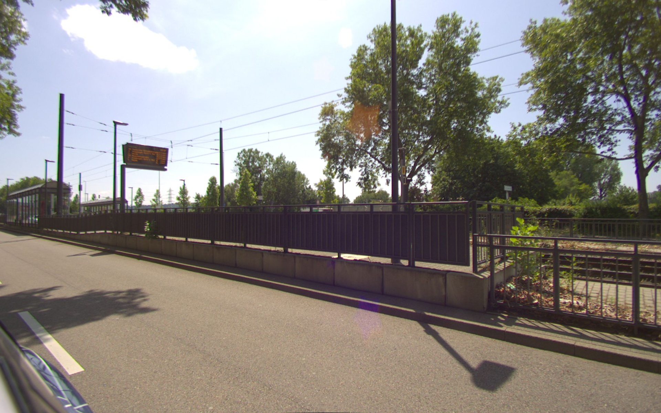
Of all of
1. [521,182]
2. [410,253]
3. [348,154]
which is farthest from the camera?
[521,182]

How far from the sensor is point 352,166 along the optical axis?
118ft

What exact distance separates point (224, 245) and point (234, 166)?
70.9 meters

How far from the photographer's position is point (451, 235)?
15.7 feet

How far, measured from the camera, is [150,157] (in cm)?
1448

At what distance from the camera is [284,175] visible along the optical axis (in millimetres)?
76941

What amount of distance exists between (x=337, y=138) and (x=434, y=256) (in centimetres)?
3199

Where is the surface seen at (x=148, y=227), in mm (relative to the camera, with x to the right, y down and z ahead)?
(-5685, 691, 11065)

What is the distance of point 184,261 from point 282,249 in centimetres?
339

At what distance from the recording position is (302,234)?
6700 mm

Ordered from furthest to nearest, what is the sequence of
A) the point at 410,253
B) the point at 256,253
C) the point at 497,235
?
the point at 256,253, the point at 410,253, the point at 497,235

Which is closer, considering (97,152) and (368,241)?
(368,241)

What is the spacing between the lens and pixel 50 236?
2056 cm

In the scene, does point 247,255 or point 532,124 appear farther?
point 532,124

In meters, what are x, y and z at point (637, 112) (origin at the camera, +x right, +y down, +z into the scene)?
(19.84, -5.75, 21.84)

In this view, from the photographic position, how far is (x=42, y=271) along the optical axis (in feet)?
29.4

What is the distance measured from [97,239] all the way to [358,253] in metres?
13.7

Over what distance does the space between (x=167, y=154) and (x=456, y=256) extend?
13.8 m

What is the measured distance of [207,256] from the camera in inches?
346

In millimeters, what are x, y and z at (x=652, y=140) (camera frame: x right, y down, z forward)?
(22470, -4340, 23583)

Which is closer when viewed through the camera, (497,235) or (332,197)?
(497,235)

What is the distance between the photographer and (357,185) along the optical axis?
36.1 metres

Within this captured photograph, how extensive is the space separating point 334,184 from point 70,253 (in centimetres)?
3389
